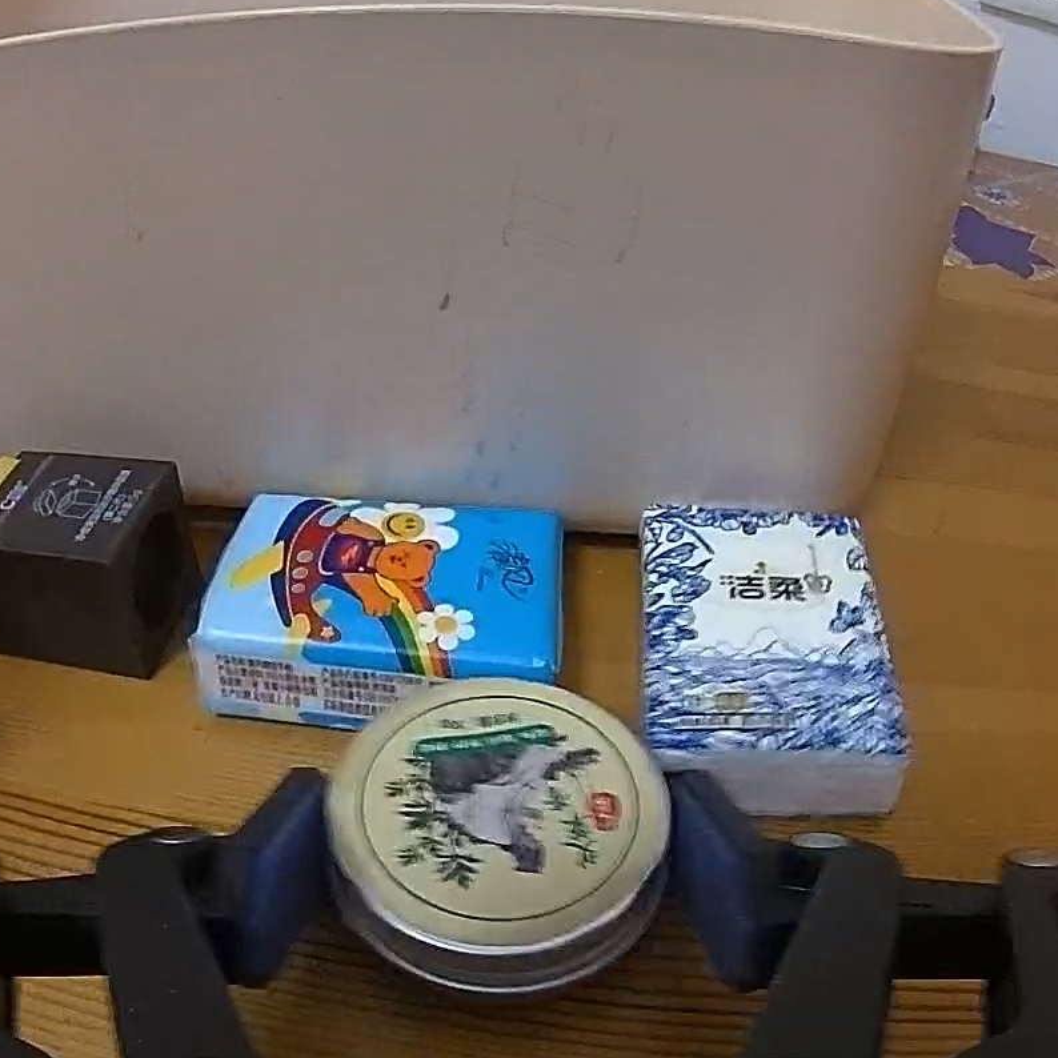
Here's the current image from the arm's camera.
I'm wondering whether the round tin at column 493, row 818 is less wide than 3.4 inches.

Yes.

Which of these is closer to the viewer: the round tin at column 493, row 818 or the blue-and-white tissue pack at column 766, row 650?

round tin

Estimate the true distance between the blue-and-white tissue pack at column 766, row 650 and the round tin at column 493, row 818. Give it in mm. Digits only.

66

